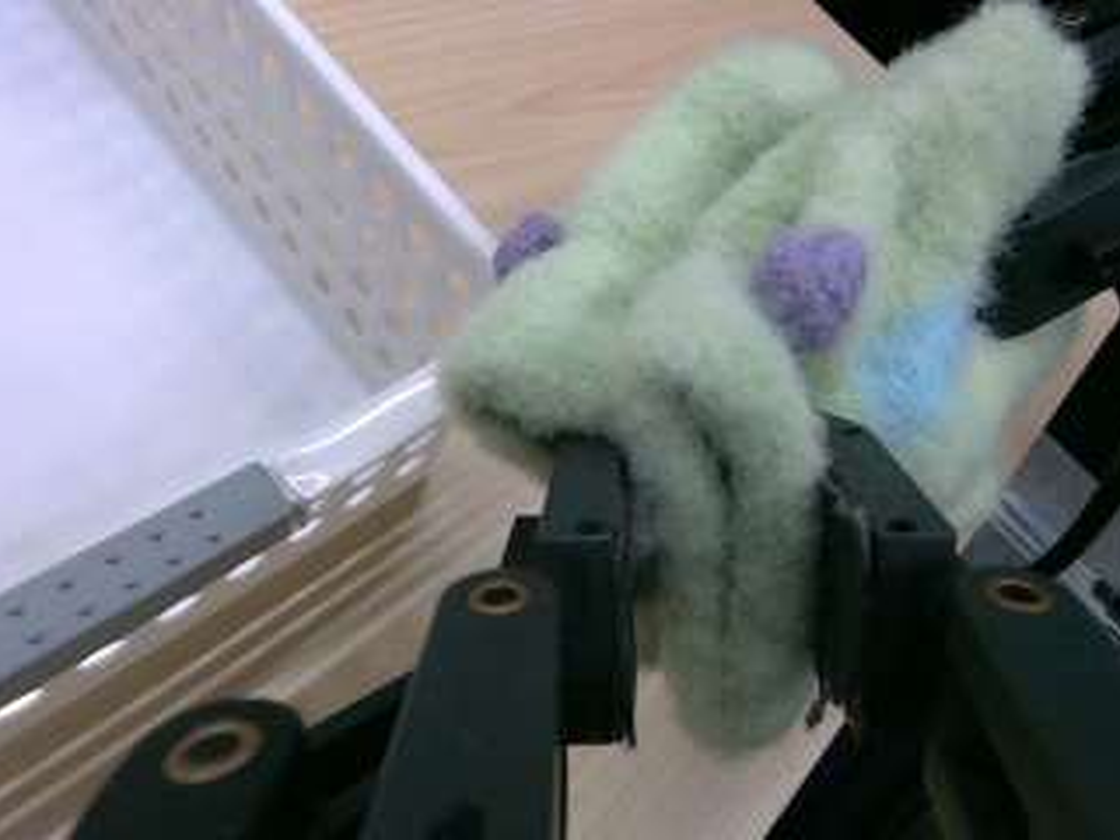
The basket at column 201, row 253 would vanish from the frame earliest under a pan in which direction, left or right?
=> right
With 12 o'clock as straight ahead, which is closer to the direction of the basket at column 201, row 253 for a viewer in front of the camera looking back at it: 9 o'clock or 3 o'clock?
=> 3 o'clock
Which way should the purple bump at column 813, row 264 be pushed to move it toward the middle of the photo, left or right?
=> left
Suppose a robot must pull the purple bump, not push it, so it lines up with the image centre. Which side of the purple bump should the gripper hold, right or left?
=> left
